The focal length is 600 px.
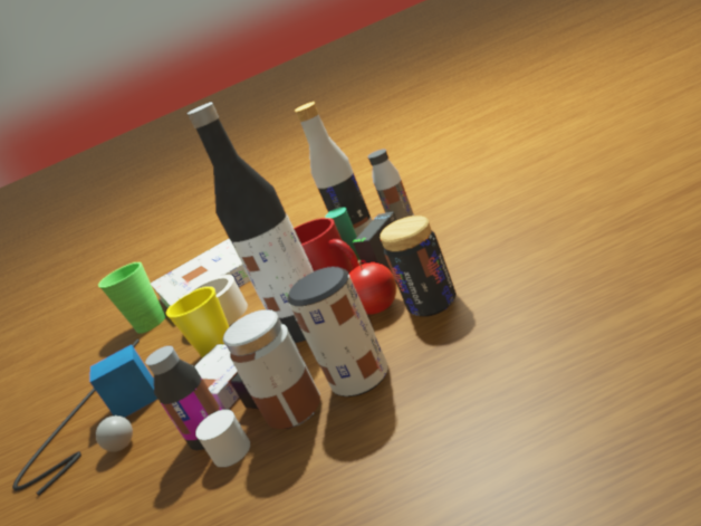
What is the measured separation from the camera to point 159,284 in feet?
3.495

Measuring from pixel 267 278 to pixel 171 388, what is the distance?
0.178m

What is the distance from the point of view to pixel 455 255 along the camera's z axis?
0.807 meters

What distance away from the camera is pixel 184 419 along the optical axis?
2.025ft

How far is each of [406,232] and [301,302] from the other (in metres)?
0.156

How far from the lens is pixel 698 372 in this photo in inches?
18.60

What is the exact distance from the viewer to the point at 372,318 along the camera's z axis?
2.434ft

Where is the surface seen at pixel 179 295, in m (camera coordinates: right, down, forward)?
(-0.278, 0.053, 0.976)

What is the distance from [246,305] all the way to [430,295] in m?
0.346

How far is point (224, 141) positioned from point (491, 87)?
1050 millimetres

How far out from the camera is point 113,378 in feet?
2.434

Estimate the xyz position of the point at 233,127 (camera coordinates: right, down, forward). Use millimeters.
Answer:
(-525, -608, 2726)

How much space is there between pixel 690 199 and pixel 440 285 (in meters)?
0.314

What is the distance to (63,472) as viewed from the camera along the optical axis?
2.278ft

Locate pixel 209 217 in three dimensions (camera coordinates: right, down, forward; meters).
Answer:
(-0.348, -0.113, 1.487)

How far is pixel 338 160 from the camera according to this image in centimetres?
88.7

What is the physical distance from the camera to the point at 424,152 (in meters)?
1.275

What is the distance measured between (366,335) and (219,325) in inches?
10.60
